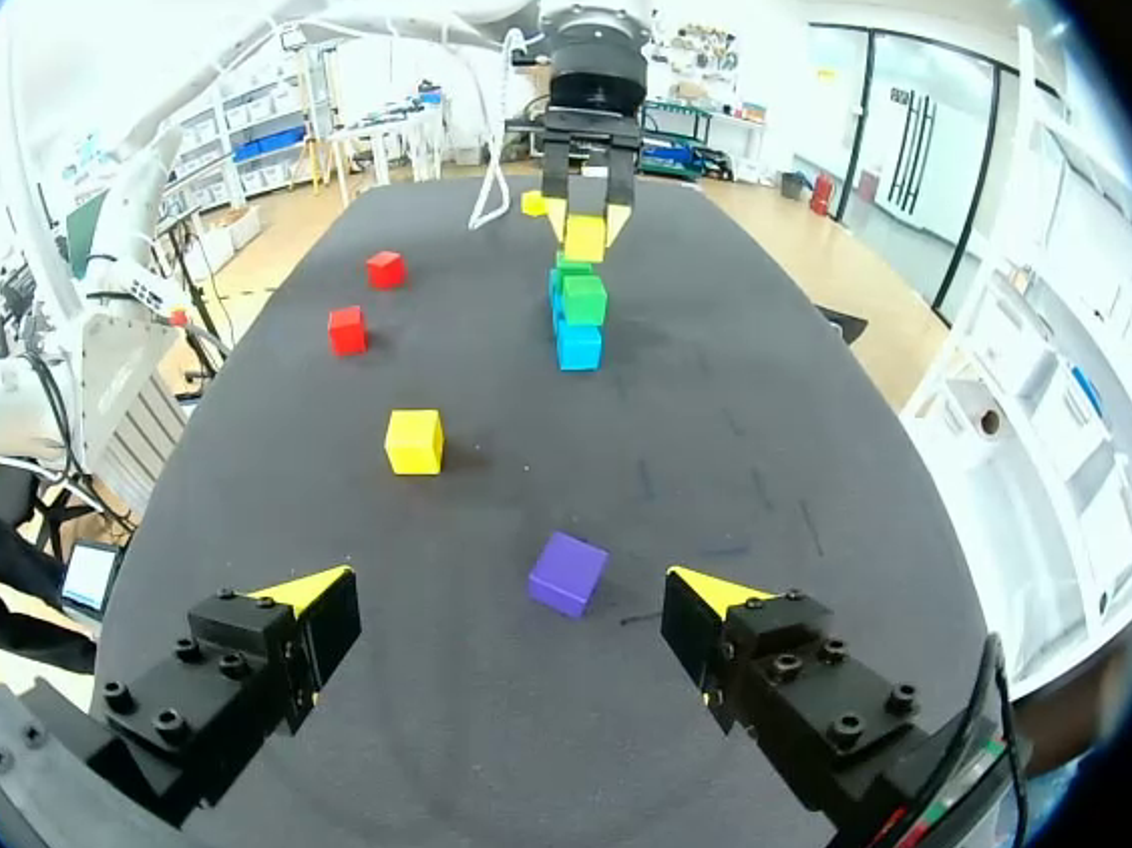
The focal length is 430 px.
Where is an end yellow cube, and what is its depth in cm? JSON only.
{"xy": [417, 439], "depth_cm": 24.9}
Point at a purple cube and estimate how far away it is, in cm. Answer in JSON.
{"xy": [568, 569], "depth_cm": 19.3}
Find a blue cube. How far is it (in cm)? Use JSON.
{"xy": [578, 340], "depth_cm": 31.9}
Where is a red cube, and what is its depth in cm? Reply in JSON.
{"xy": [385, 268], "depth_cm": 41.7}
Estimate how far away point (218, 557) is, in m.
0.220
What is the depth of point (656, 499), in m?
0.254
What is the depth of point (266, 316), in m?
0.415
